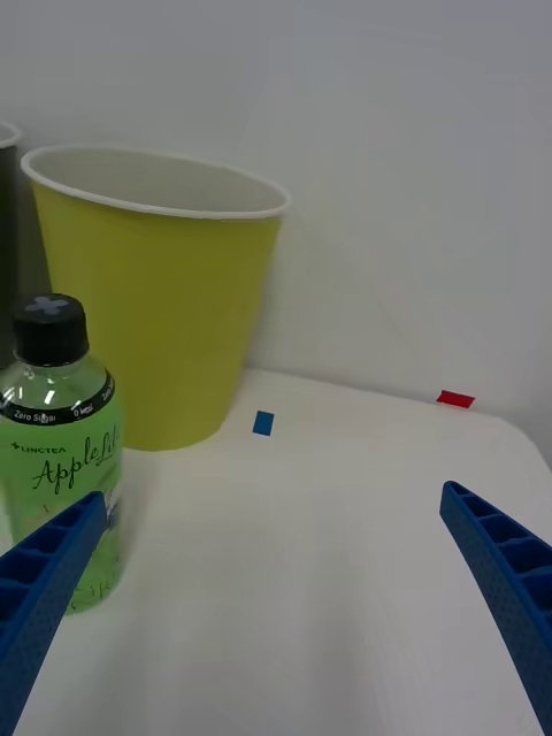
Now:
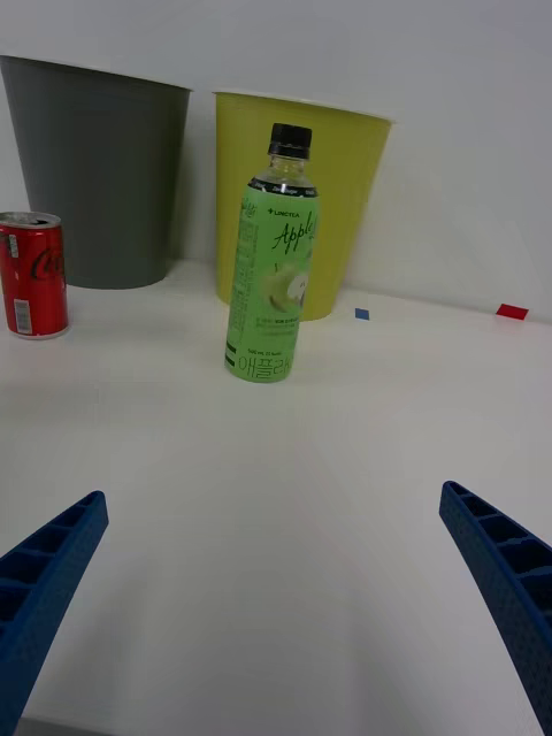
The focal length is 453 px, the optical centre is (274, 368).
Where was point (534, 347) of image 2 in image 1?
[470, 468]
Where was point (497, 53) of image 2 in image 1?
[439, 102]
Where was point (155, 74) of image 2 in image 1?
out of view
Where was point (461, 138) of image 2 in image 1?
[394, 204]
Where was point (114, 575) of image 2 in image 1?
out of view
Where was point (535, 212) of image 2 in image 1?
[484, 293]
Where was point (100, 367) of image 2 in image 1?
out of view
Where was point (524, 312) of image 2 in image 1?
[470, 400]
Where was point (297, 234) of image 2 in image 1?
[69, 469]
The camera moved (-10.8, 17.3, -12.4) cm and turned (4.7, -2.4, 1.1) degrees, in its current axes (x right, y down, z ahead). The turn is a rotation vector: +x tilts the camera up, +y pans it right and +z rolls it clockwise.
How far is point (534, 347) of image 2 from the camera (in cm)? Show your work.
Same point in image 1: (470, 468)
Lens distortion: small
With the camera's turn undone = (470, 468) rotated by (-4.7, 2.4, -1.1) degrees = (500, 506)
Parallax in y = 506 - 347 = 159 px
Pixels from centre = 506 - 368 = 138 px
Depth = (focal length × move down - pixels from centre × move ahead) / parallax = (453 × 17.3 - 138 × (-12.4)) / 159 = (7836.9 - (-1711.2)) / 159 = 9548.1 / 159 = 60.1 cm
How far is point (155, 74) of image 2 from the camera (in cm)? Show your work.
Same point in image 1: out of view, so can't triangulate
Depth ≈ 58.8 cm
